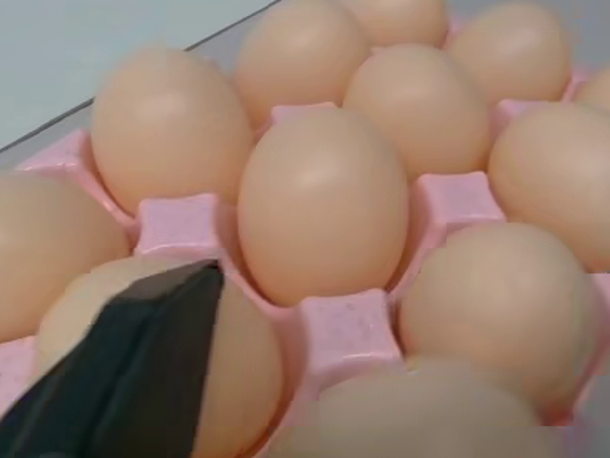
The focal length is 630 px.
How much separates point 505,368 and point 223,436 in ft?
0.165

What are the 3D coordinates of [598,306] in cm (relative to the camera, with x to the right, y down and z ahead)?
(6.2, 1.6, 12.6)

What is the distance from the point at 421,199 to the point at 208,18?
16.3 centimetres

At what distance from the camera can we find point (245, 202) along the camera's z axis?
135 mm

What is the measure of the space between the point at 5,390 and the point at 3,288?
19 millimetres

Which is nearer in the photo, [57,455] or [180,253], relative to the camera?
[57,455]

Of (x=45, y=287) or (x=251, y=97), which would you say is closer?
(x=45, y=287)

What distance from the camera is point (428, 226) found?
0.141 metres

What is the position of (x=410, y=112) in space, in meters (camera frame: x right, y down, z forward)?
(0.026, -0.028, 0.151)

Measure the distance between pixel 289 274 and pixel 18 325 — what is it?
0.051m

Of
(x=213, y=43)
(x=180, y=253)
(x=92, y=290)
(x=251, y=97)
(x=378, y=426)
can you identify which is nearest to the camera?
(x=378, y=426)

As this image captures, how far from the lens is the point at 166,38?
0.851 feet

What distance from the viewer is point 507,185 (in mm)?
144

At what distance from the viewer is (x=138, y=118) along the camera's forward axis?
0.490 feet

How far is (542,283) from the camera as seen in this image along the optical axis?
111 mm

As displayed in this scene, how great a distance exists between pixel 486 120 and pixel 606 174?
3.8 cm

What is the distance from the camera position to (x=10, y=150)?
213mm

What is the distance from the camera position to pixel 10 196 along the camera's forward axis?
132mm

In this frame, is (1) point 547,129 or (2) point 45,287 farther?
(1) point 547,129

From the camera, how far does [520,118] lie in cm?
15.5

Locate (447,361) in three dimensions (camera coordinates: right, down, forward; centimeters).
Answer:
(2.5, 2.3, 10.7)

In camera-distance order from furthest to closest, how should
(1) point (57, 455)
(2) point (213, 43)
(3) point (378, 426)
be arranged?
(2) point (213, 43)
(3) point (378, 426)
(1) point (57, 455)

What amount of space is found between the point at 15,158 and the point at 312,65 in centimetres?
10.4
